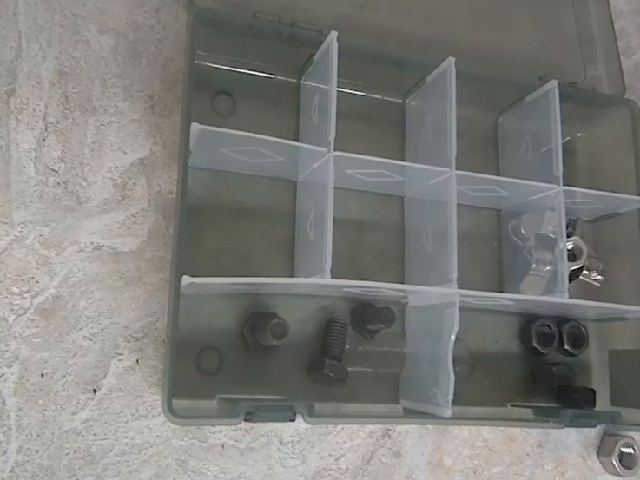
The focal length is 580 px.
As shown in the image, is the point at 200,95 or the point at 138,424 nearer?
the point at 138,424

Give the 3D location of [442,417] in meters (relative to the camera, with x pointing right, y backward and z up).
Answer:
(0.063, -0.308, -0.088)

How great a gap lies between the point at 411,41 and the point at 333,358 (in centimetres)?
21.0

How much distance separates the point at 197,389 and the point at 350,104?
0.19m

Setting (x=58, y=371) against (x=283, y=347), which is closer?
(x=58, y=371)

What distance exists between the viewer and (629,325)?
0.39 meters

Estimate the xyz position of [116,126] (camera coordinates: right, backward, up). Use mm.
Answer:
(-116, -324, 59)

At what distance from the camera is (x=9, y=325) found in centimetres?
28.7

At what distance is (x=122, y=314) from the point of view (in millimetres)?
308

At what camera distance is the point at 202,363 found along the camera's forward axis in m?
0.32

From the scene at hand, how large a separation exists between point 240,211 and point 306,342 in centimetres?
8.1

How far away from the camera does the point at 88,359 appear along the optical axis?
29.7 centimetres

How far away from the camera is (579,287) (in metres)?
0.40

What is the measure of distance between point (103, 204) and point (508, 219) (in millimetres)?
258

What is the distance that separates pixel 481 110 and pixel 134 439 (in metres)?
0.30

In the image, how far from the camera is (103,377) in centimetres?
29.9

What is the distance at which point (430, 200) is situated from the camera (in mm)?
349

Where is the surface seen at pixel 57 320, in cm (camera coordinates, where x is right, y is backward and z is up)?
(-13.7, -29.6, -4.0)

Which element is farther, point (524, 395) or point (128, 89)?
point (524, 395)

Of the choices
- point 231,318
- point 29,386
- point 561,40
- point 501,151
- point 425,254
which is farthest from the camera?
point 561,40

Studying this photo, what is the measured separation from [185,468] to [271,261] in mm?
116

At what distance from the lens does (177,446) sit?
0.31m

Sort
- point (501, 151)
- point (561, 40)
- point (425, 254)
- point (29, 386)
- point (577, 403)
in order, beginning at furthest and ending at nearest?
point (561, 40)
point (501, 151)
point (577, 403)
point (425, 254)
point (29, 386)
